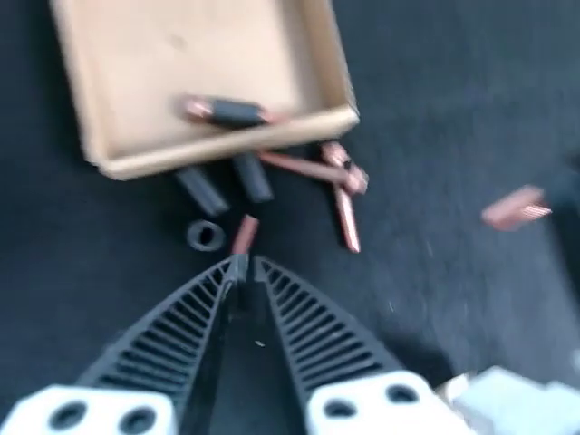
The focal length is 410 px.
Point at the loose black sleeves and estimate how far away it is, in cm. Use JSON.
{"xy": [201, 189], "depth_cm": 26.1}
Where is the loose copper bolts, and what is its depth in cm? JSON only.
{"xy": [346, 213], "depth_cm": 28.5}
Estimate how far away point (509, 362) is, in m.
0.297
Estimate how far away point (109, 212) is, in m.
0.263
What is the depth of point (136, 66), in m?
0.259
